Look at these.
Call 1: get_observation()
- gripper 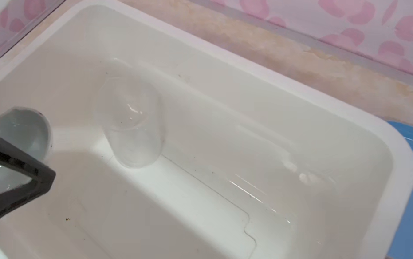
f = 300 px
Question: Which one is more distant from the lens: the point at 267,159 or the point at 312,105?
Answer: The point at 267,159

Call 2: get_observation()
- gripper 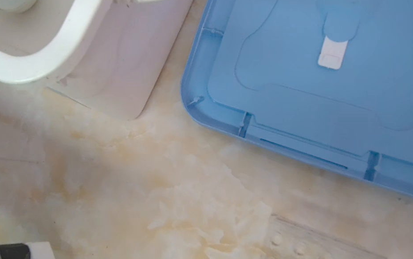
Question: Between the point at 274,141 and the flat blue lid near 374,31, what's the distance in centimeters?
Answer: 12.8 cm

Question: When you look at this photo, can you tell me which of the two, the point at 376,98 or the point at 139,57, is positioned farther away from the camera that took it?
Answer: The point at 376,98

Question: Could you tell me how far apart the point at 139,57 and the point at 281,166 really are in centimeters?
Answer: 15.4 cm

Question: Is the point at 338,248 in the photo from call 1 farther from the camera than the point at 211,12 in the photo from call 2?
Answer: Nope

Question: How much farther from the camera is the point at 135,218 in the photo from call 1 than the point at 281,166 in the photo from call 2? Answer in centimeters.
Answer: 7.9 cm

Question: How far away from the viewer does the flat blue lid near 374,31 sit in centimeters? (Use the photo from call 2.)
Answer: 29.9 cm

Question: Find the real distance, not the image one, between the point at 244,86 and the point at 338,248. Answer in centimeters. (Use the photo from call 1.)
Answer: 13.2 cm

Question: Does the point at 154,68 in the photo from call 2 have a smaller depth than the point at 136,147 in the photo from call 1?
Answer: Yep

